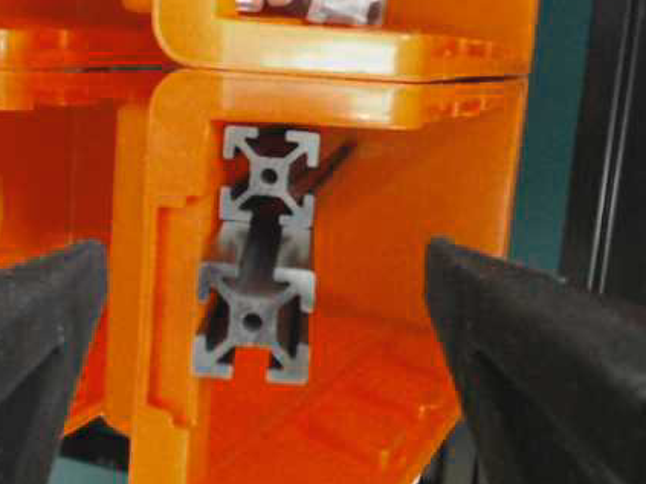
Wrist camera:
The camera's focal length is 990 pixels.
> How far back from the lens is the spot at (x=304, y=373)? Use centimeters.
The spot at (x=304, y=373) sits about 17.1 centimeters away.
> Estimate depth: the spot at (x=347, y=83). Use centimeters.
Close to 20.7 centimeters.
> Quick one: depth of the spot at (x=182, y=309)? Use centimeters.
I'd say 21.4 centimeters.
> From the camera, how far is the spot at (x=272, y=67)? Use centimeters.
It's about 20.4 centimeters away.
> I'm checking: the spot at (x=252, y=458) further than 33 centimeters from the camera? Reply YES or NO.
NO
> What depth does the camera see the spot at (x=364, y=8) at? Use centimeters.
26.8 centimeters or so.
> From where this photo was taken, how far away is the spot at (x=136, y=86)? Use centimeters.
Its depth is about 28.8 centimeters.
